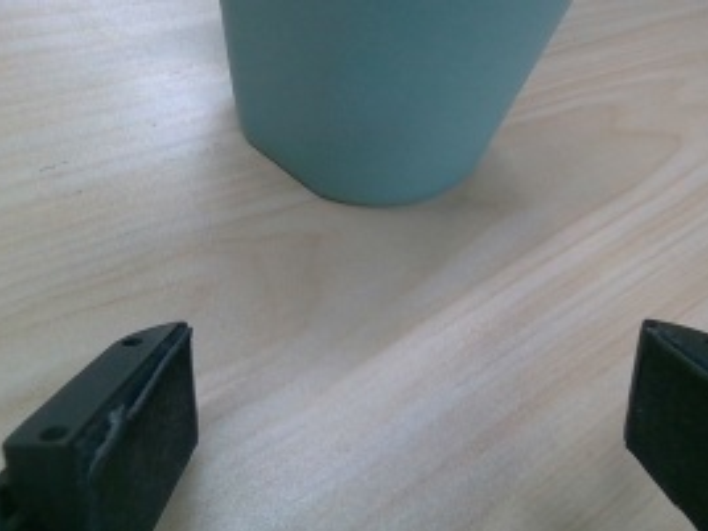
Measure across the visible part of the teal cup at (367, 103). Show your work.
Physical size ≈ 6.9 cm
Edge pixels: (236, 103), (511, 103)
Size in pixels = 511 − 236 = 275 px
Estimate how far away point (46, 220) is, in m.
0.13
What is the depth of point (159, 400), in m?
0.08
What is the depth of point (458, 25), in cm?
10.8
